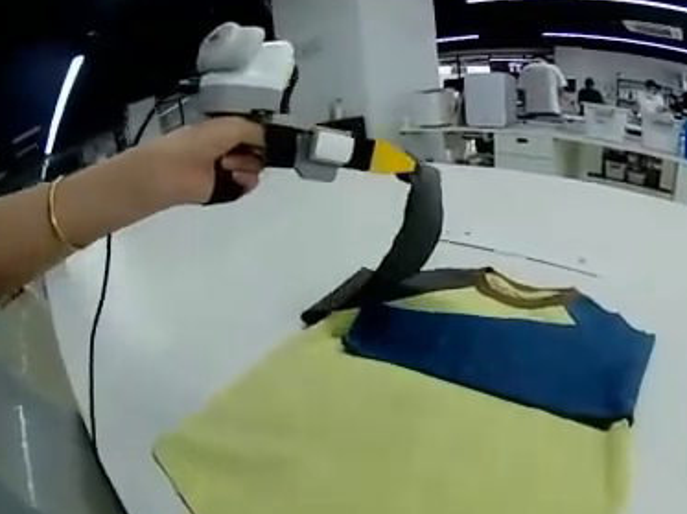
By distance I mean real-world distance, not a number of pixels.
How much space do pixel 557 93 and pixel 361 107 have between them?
7.327ft

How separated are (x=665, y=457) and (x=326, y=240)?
60.5 cm

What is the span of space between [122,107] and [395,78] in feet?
16.91

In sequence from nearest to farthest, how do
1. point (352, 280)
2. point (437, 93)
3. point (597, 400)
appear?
point (597, 400) → point (352, 280) → point (437, 93)

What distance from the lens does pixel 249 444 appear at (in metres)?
0.29

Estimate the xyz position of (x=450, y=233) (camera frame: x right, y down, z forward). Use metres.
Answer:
(0.178, -0.044, 0.641)

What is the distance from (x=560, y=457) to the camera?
21.2cm

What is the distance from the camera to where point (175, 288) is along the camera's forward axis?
0.66 m

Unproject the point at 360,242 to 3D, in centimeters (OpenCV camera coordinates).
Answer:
(2.7, -2.5, 65.6)

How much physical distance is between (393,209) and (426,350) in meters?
0.49

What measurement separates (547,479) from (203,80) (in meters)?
0.38

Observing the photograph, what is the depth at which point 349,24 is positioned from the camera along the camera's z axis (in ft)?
9.05

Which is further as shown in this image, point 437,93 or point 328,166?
point 437,93

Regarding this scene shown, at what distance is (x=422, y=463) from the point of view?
0.24 m

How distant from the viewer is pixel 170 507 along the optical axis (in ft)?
0.81

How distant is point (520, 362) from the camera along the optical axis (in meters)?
0.31

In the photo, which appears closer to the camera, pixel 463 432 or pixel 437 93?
pixel 463 432

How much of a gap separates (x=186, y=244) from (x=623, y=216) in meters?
0.97

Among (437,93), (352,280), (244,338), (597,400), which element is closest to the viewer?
(597,400)

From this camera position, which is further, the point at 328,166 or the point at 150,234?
the point at 150,234

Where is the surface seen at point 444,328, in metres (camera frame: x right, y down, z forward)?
(0.102, 0.072, 0.377)

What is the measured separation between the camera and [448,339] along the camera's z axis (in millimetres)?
359

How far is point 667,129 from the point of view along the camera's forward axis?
1561mm
